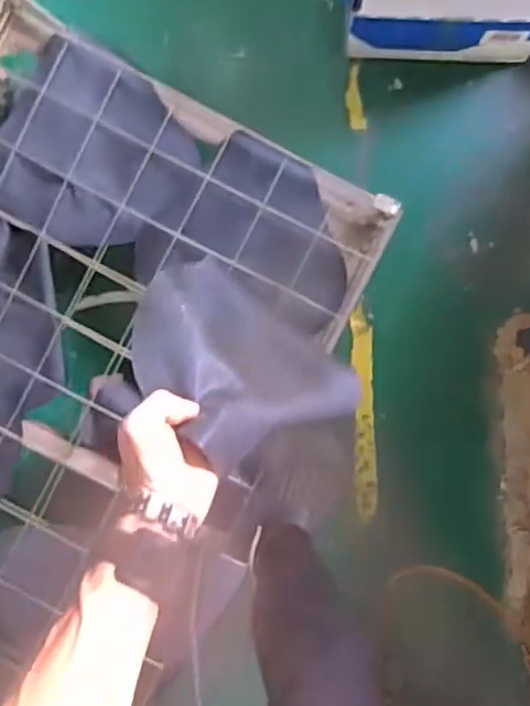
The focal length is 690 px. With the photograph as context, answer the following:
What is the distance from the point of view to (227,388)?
56.9 centimetres

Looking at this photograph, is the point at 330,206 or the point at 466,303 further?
the point at 466,303

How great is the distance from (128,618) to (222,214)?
2.434ft

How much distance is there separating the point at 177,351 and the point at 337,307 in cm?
57.0

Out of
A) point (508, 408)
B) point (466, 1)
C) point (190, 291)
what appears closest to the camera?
point (190, 291)

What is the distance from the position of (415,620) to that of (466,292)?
0.629 metres

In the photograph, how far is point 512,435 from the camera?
49.39 inches

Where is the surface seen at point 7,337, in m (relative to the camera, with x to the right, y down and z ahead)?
(-0.413, -0.030, 1.141)

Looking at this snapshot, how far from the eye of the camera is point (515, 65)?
4.034ft

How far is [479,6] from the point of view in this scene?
101.7 cm

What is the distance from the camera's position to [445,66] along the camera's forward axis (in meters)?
1.244

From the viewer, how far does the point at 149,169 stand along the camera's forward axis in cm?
111.9

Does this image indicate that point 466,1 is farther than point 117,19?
No

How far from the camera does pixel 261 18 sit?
130.0 cm

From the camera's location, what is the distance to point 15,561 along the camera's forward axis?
115.3cm

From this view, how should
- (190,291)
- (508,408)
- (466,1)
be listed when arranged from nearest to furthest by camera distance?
(190,291) < (466,1) < (508,408)

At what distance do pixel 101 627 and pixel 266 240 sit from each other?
0.749m

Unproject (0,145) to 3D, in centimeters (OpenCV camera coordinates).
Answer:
(-43.4, -34.6, 114.0)

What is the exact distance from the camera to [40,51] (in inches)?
45.21

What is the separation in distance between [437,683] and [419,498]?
0.341 metres

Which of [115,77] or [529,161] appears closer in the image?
[115,77]

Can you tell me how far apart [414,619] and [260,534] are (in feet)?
1.173

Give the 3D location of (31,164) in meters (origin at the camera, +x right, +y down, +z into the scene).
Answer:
(-0.377, -0.310, 1.123)
